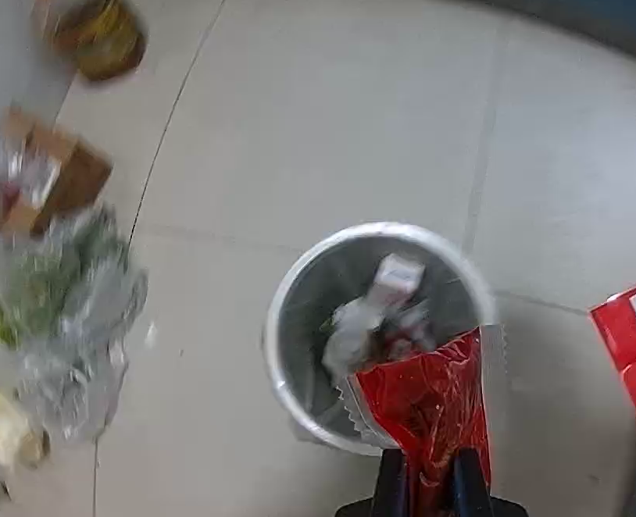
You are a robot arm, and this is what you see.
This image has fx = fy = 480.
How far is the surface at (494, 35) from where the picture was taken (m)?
approx. 0.871 m
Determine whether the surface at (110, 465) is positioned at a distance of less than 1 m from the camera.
yes
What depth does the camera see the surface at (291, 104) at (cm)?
approx. 87.6 cm
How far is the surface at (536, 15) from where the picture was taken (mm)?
approx. 845 mm
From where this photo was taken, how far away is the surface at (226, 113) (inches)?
approx. 34.9 in
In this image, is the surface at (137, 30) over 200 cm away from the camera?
no
